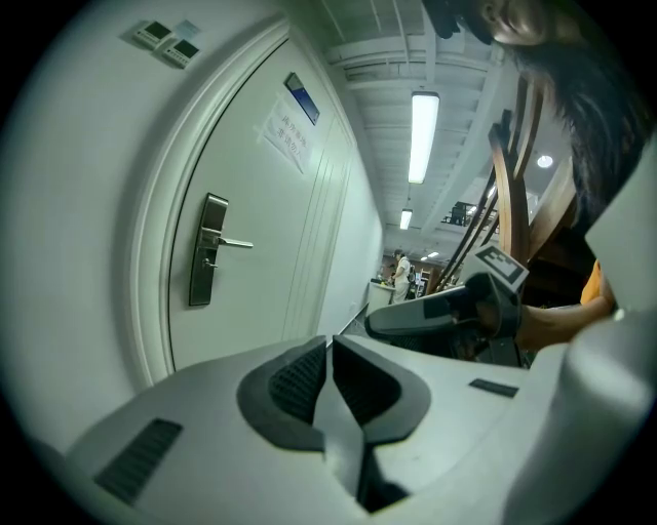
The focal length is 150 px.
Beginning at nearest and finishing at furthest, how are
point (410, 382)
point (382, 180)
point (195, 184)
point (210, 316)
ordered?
point (410, 382) < point (195, 184) < point (210, 316) < point (382, 180)

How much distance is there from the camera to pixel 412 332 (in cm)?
11.9

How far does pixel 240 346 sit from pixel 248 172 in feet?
2.215

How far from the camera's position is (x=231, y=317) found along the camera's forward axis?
503 mm

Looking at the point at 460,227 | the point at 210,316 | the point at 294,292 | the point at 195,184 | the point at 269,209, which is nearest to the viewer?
the point at 195,184

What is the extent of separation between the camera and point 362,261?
241.1 cm

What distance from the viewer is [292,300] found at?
2.792 ft

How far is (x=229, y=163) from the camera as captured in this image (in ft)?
1.269

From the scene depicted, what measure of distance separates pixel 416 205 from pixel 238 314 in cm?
364.7

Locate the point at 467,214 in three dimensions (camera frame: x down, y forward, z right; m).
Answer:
(-1.420, 3.685, 4.202)

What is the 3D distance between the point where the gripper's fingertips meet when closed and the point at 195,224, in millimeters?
473

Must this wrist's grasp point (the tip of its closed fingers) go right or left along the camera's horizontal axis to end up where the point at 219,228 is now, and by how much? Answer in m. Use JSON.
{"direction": "left", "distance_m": 0.340}

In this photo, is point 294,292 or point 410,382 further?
point 294,292

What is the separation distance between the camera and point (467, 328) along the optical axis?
0.110 meters

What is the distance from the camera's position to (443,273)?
209.0 cm

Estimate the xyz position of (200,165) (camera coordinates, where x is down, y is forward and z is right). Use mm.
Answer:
(-264, 312, -353)

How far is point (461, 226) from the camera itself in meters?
3.618

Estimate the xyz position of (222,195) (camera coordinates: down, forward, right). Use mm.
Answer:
(-203, 398, -327)

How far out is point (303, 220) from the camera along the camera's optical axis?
80.9 centimetres

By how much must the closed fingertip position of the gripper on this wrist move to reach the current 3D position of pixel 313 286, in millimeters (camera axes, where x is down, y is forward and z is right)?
(120, 937, -115)

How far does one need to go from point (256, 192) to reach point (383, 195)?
3051 millimetres

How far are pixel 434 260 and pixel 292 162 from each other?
16.222 ft

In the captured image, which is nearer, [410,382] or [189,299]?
[410,382]

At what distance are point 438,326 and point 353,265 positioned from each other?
187.5cm

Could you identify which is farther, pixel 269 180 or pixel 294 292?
pixel 294 292

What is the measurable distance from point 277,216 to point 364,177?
152.4cm

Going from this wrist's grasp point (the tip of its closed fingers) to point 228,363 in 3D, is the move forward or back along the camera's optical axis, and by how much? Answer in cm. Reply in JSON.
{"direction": "back", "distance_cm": 4.7}
